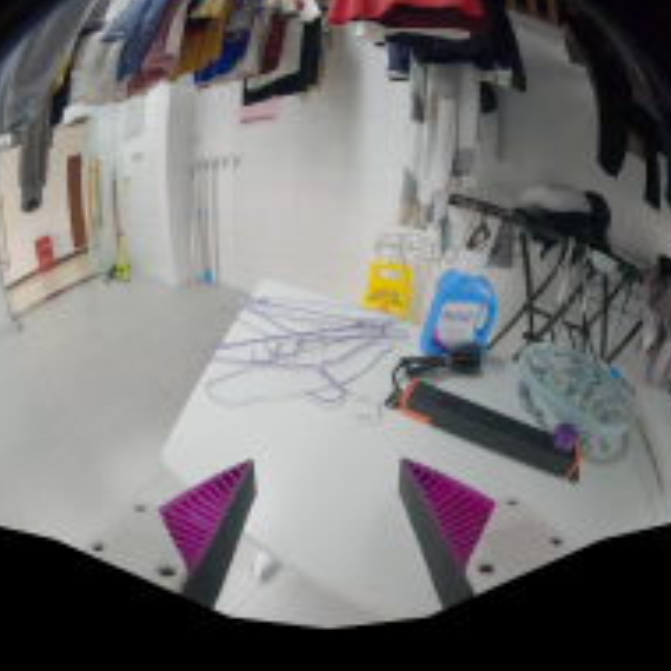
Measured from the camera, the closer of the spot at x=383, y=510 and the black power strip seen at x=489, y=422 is the spot at x=383, y=510.
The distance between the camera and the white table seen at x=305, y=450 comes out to 0.402 m.
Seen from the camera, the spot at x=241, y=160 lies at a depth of 1.924 m.
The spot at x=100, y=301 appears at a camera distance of 2.383 m.
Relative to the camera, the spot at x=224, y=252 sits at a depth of 2.436 m.
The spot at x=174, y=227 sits 2.276 m from the camera.
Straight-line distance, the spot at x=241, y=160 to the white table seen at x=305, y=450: 2.191 m.
